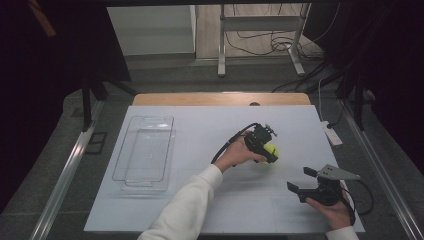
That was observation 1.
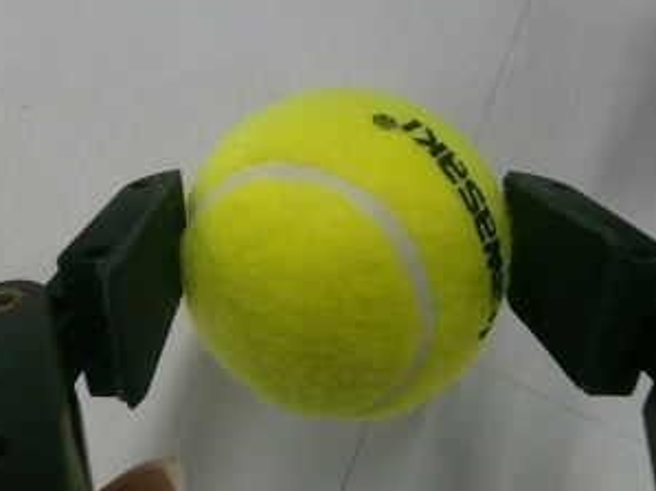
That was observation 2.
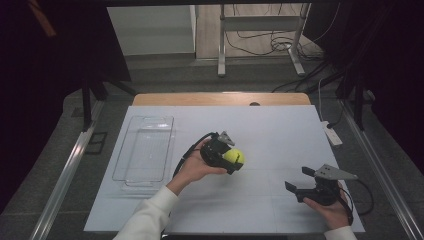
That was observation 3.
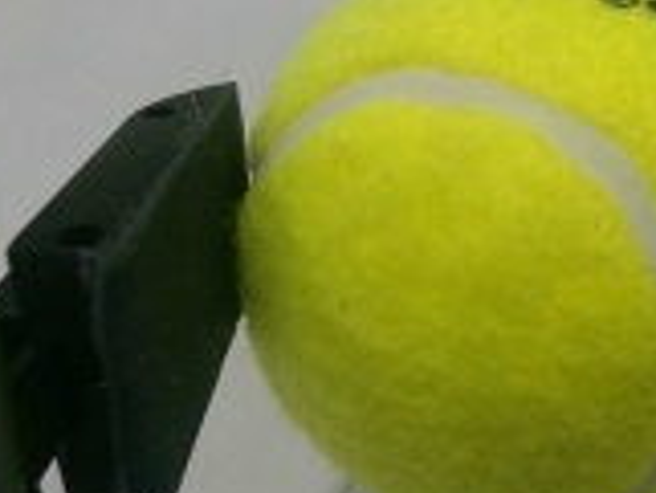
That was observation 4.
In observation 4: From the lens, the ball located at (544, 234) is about 80 mm away.
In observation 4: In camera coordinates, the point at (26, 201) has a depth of 192 mm.
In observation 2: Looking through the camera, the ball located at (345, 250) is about 82 mm away.
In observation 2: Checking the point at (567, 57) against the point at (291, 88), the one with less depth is the point at (291, 88).
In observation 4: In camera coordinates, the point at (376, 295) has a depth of 89 mm.
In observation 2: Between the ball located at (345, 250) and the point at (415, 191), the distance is 16 mm.
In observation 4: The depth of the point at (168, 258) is 89 mm.
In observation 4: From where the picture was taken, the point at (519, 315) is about 82 mm away.
